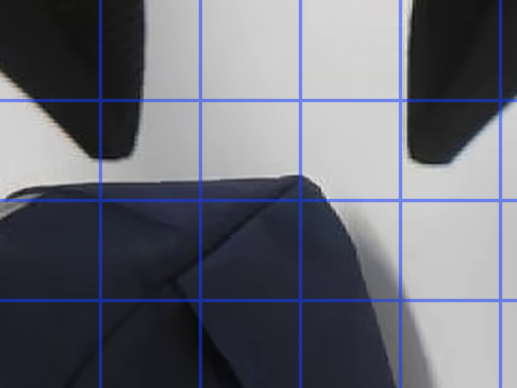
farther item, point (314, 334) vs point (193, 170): Point (193, 170).
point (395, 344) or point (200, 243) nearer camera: Point (200, 243).
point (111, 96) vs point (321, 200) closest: Point (111, 96).
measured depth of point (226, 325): 25.4 cm.
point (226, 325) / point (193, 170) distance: 16.4 cm.
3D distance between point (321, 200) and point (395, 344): 7.7 cm.
